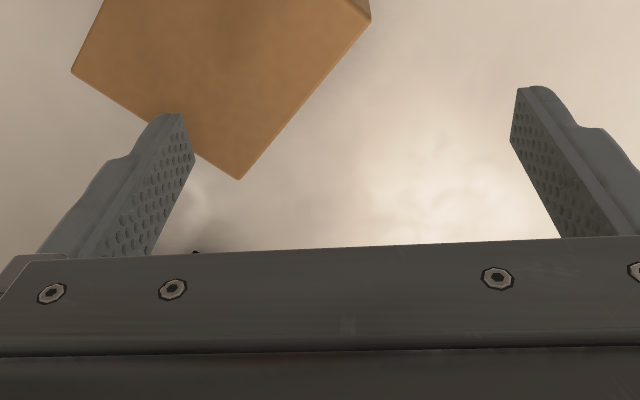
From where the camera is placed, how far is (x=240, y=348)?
66 millimetres

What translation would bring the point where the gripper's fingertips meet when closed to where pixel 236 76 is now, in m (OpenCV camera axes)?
(-0.041, -0.022, 0.020)

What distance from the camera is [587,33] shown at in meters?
0.26

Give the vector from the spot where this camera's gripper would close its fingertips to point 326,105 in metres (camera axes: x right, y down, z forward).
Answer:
(-0.005, -0.032, 0.125)

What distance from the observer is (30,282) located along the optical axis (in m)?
0.08

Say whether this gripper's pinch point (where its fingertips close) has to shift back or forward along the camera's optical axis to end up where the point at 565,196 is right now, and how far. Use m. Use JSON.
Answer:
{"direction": "back", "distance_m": 0.045}

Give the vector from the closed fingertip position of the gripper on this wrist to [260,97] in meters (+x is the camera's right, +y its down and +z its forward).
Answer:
(-0.032, -0.015, 0.024)

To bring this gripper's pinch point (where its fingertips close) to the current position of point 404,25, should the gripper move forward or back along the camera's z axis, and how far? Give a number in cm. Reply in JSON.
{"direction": "forward", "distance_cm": 9.6}

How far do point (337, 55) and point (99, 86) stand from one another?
9.5cm

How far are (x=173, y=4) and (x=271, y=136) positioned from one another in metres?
0.06

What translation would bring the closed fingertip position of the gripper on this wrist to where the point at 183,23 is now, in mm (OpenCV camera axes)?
(-58, -39, 9)

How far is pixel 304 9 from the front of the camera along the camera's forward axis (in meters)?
0.17

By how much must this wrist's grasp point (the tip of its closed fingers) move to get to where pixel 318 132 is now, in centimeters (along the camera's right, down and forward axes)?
(-1.0, -1.8, 13.6)

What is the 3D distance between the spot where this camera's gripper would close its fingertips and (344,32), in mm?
36

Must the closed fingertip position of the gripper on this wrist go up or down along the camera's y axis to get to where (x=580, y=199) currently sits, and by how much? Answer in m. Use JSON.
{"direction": "down", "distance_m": 0.025}

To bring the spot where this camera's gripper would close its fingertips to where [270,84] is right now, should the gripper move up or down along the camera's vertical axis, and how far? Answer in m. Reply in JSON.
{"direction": "up", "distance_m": 0.020}

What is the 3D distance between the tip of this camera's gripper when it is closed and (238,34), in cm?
5.3

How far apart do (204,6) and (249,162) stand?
0.212 ft

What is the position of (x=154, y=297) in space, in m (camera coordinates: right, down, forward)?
(-0.026, 0.015, 0.074)

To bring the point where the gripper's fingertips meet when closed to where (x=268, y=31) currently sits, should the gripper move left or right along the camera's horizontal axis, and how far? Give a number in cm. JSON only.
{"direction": "left", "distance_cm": 2.7}
